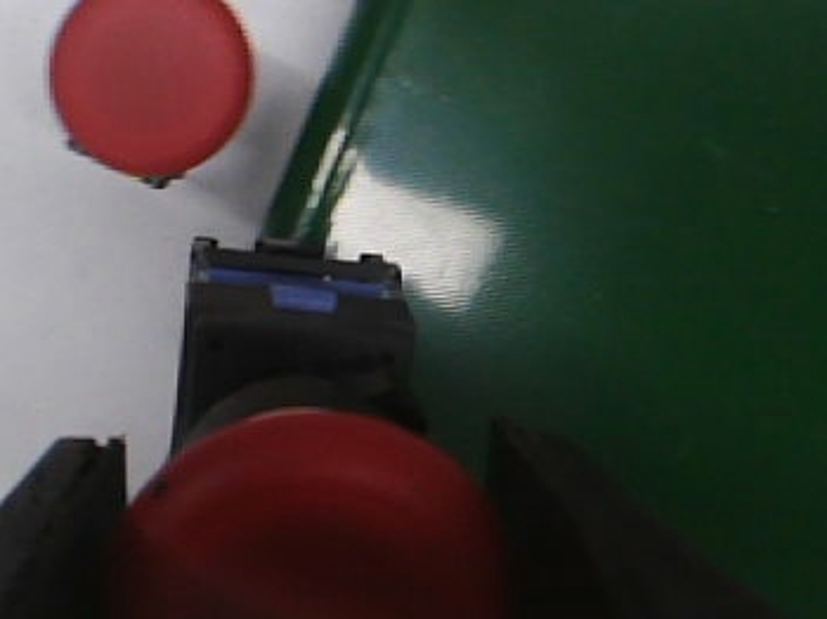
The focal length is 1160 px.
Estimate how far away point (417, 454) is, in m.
0.110
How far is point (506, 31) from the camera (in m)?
0.226
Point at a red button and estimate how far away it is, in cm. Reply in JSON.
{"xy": [150, 60], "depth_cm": 21.4}
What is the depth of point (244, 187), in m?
0.292
